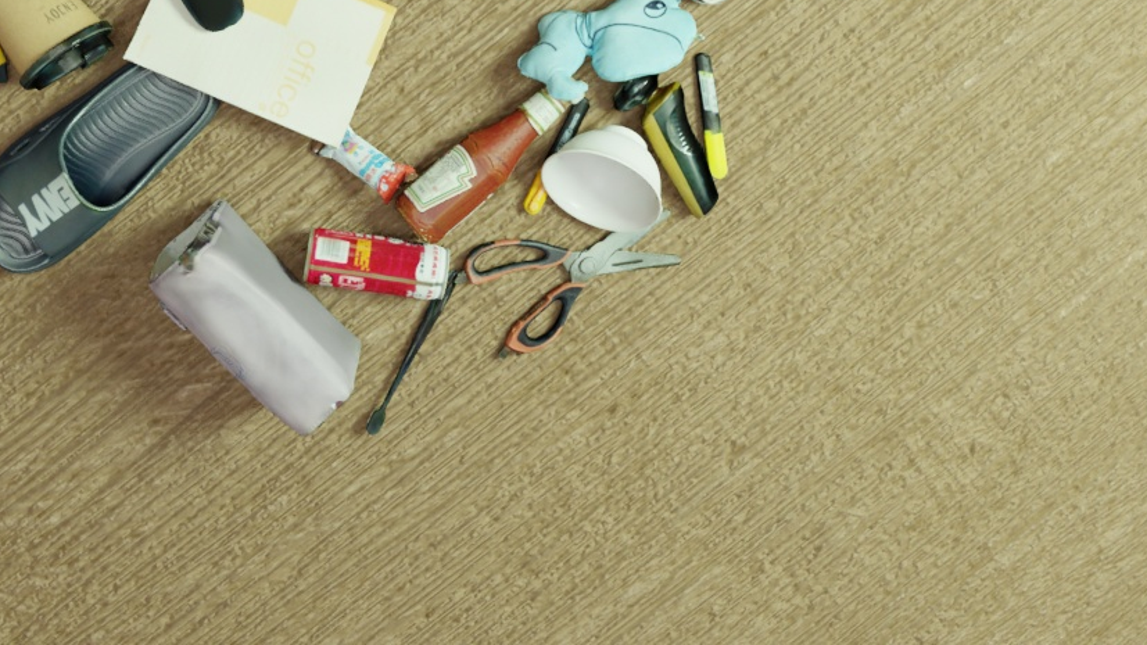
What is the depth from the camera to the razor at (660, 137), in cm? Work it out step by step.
Edges: (624, 83), (712, 209)
True span parallel to the image plane ≈ 14.7 cm
Apparent span = √((712 − 624)² + (209 − 83)²) = 154 px
Focal length ≈ 1270 px
Distance = focal length × true span / apparent span = 1270 × 14.7 / 154 = 121.2 cm
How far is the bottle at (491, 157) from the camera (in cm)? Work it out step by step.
Edges: (409, 226), (551, 97)
True span parallel to the image plane ≈ 18.0 cm
Apparent span = √((551 − 409)² + (226 − 97)²) = 192 px
Distance = focal length × true span / apparent span = 1270 × 18.0 / 192 = 119.1 cm
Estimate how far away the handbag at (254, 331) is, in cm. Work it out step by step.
Edges: (175, 237), (337, 408)
True span parallel to the image plane ≈ 21.3 cm
Apparent span = √((337 − 175)² + (408 − 237)²) = 236 px
Distance = focal length × true span / apparent span = 1270 × 21.3 / 236 = 114.6 cm
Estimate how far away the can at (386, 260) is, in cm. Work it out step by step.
Edges: (306, 254), (449, 275)
True span parallel to the image plane ≈ 13.6 cm
Apparent span = √((449 − 306)² + (275 − 254)²) = 145 px
Distance = focal length × true span / apparent span = 1270 × 13.6 / 145 = 119.1 cm
